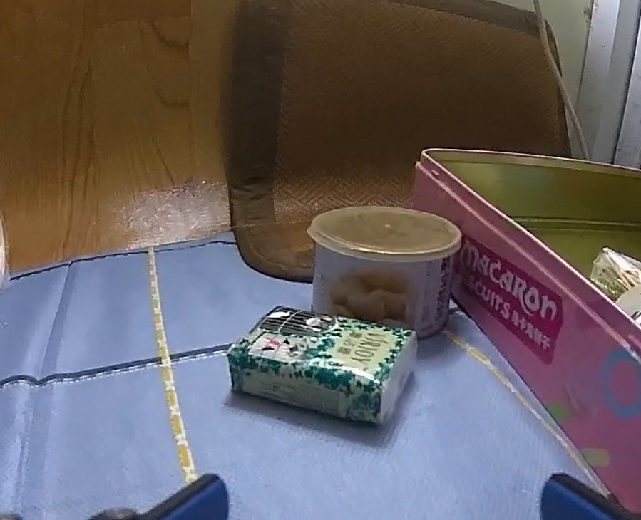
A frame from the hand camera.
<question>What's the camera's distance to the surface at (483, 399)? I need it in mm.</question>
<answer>246 mm, roughly.</answer>
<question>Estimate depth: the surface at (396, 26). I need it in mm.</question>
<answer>Depth: 484 mm.</answer>
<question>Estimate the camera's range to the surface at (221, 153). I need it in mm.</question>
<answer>Roughly 498 mm.</answer>
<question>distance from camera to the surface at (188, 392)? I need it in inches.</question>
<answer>Somewhere near 9.8 in.</answer>
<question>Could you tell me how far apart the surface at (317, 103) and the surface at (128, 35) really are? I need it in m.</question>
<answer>It's about 0.188 m.</answer>
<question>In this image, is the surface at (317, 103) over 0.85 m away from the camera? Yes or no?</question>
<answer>no</answer>
